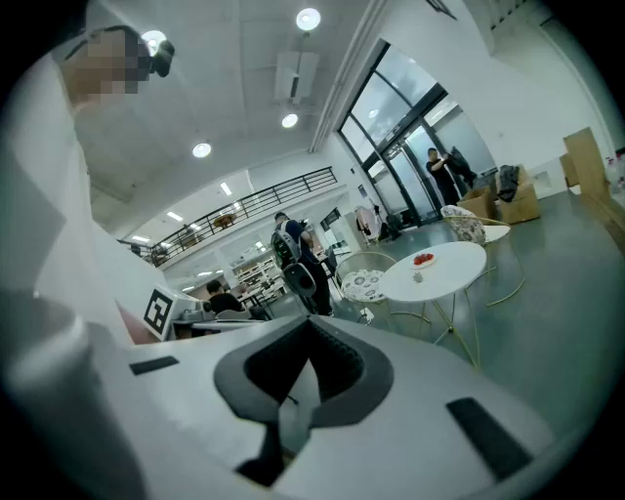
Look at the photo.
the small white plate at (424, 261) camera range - 0.6 m
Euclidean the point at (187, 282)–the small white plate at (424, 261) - 6.3 m
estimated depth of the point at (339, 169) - 5.5 m
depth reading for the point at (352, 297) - 1.0 m
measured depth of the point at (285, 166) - 5.4 m
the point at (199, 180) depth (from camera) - 4.3 m
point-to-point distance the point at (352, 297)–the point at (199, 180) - 6.1 m
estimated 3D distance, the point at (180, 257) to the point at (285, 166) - 5.1 m
